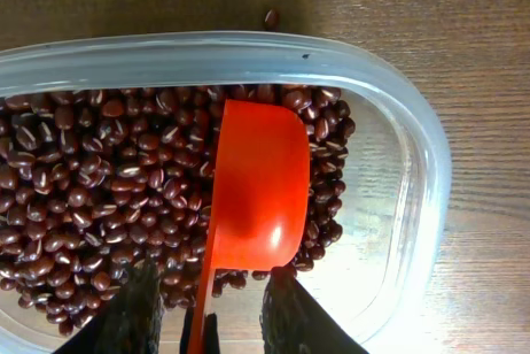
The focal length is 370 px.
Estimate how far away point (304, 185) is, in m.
0.117
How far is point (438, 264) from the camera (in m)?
0.206
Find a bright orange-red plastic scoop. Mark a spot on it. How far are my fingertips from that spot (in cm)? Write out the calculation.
Where the fingertips would meet: at (216, 283), depth ≈ 9.5 cm
Bright orange-red plastic scoop: at (262, 160), depth ≈ 11.4 cm
Ahead = object depth − fingertip depth = 11.4 − 9.5 = 1.9 cm
Right of the fingertips ≈ 1.4 cm
Down from the fingertips ≈ -3.1 cm
Straight-line distance = √(ahead² + right² + down²) = √(1.9² + 1.4² + (-3.1)²) = 3.9 cm
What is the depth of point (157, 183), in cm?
12.6
